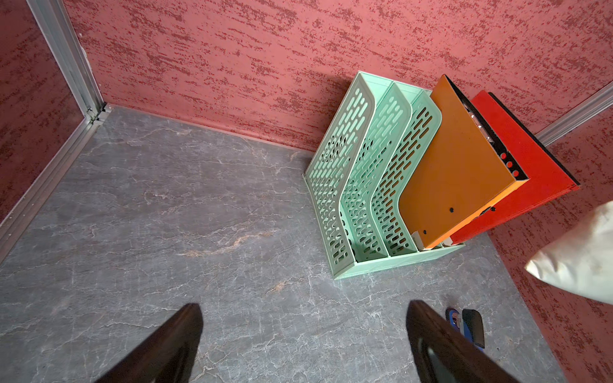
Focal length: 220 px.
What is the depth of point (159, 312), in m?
0.323
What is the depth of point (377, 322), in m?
0.431
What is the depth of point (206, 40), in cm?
42.1
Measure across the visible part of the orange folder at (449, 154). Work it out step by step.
True size ≈ 19.0 cm
Edge pixels: (404, 189), (488, 125)
Size in pixels = √((488 − 404)² + (189 − 125)²) = 106 px
